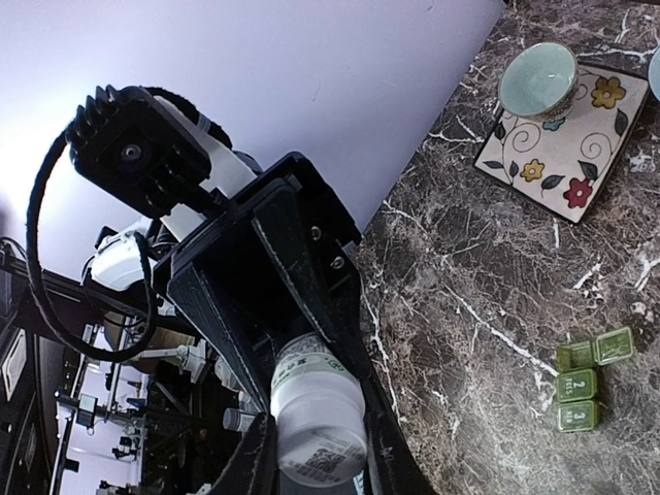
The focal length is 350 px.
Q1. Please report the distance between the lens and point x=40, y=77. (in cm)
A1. 44.9cm

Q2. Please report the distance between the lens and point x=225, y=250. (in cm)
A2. 15.3cm

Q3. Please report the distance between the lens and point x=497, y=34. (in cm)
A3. 52.2cm

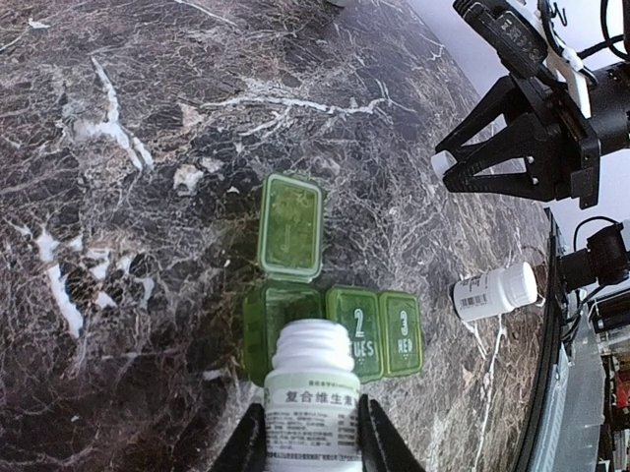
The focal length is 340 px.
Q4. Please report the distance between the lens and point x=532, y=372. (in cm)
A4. 29.2cm

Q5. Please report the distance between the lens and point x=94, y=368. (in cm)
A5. 9.3cm

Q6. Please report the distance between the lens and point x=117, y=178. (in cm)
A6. 12.0cm

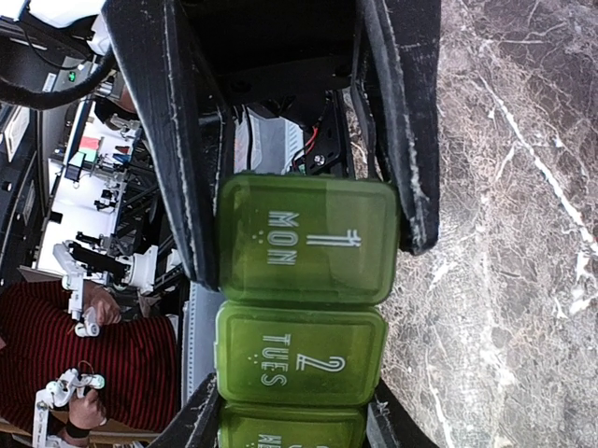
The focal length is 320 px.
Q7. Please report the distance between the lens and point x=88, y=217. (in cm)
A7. 288.6cm

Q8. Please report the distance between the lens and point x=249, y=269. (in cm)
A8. 6.8cm

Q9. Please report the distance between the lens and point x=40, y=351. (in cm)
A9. 65.6cm

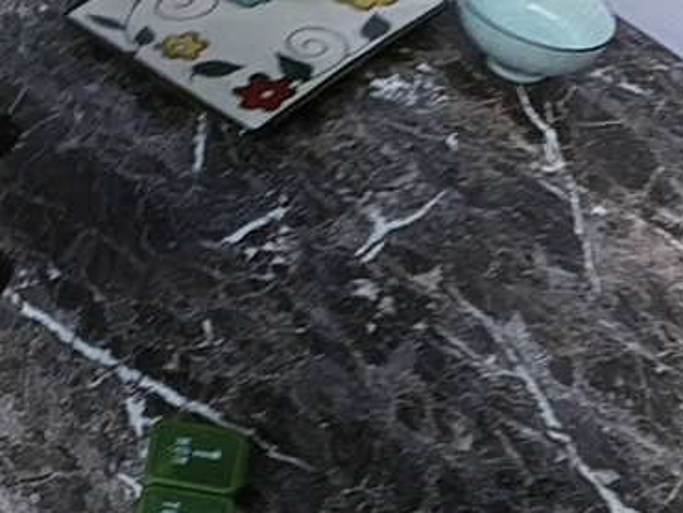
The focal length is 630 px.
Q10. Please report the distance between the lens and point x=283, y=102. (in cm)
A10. 37.6cm

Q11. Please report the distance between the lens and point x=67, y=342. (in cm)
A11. 29.8cm

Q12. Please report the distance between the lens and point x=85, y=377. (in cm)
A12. 28.9cm

